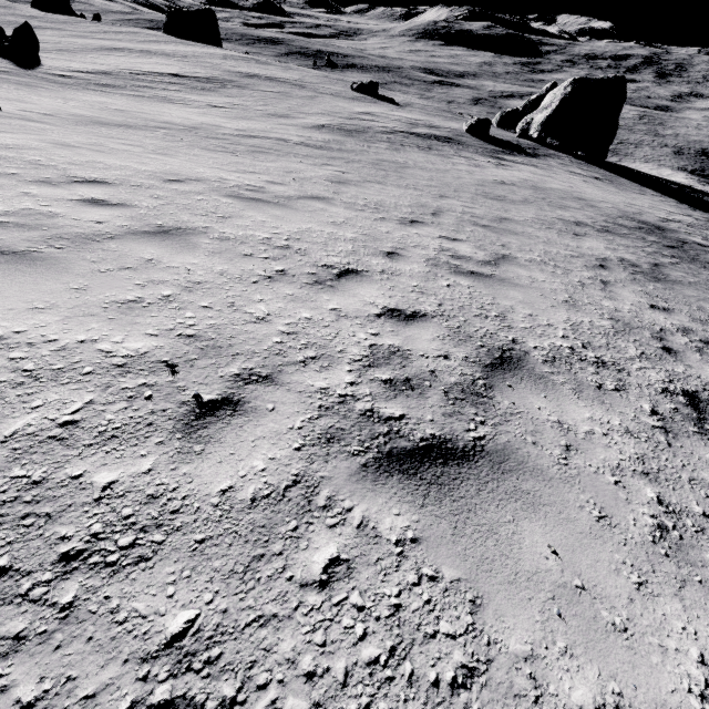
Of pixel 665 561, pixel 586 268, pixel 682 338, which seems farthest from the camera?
pixel 586 268

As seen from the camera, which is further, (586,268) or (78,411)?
(586,268)

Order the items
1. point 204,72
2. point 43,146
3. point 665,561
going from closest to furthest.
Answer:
1. point 665,561
2. point 43,146
3. point 204,72

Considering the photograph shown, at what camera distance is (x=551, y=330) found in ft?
14.9

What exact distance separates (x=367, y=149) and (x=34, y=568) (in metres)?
18.7

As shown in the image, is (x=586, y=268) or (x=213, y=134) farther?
(x=213, y=134)

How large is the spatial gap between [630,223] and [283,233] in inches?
580

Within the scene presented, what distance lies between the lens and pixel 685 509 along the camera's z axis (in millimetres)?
2479

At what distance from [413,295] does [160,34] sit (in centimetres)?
10250

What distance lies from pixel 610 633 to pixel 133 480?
2326mm

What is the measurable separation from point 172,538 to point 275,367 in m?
1.35

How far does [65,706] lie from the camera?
1051 millimetres

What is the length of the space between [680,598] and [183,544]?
2538mm

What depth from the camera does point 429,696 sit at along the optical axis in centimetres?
129

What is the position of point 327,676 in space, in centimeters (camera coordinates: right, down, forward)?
(-10, 114, 126)

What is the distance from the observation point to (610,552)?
2.02m

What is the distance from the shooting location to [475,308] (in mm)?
4551

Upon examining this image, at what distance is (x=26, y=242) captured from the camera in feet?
10.8

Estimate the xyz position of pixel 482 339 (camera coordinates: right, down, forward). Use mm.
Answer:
(1398, -163, 3873)

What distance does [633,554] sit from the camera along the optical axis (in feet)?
6.70

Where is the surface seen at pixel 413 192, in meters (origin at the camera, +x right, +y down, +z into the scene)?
(1.82, -4.99, 10.89)

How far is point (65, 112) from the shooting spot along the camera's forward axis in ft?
39.6

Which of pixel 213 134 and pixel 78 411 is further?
pixel 213 134
